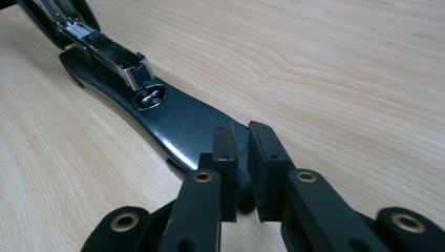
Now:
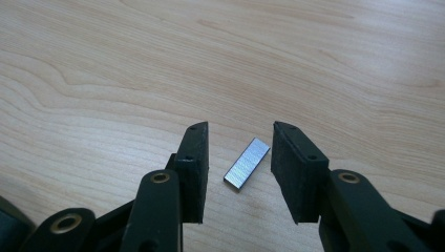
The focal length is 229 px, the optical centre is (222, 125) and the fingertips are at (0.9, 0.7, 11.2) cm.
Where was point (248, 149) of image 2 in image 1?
out of view
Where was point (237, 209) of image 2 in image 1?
out of view
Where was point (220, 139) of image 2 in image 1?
out of view
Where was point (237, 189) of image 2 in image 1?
out of view
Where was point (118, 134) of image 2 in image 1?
[348, 112]
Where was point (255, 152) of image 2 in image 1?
out of view
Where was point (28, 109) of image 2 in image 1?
[258, 77]
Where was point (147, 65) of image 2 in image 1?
[366, 62]
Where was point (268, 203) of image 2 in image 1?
out of view
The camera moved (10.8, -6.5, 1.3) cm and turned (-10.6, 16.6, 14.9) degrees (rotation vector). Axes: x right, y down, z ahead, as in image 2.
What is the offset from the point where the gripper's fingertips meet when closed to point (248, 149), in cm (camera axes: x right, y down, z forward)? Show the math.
In image 1: out of view, so can't triangulate
Estimated depth ≈ 15.1 cm
Right of the camera = (x - centre x) · depth / focal length = (248 - 222) · 15.1 / 229 = 1.7 cm
Down from the camera = (y - centre y) · depth / focal length = (149 - 125) · 15.1 / 229 = 1.6 cm
From the fingertips = (right, down, depth) - fingertips = (1.7, 1.6, 15.1) - (0.9, 0.7, 11.2) = (0.8, 0.9, 3.9) cm
Would closing now pinch that exact spot? no
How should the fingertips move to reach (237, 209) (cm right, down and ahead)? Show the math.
In image 1: out of view, so can't triangulate
Estimated depth ≈ 14.2 cm
Right of the camera = (x - centre x) · depth / focal length = (237 - 222) · 14.2 / 229 = 0.9 cm
Down from the camera = (y - centre y) · depth / focal length = (209 - 125) · 14.2 / 229 = 5.2 cm
From the fingertips = (right, down, depth) - fingertips = (0.9, 5.2, 14.2) - (0.9, 0.7, 11.2) = (0.0, 4.5, 3.0) cm
Would closing now pinch that exact spot? no
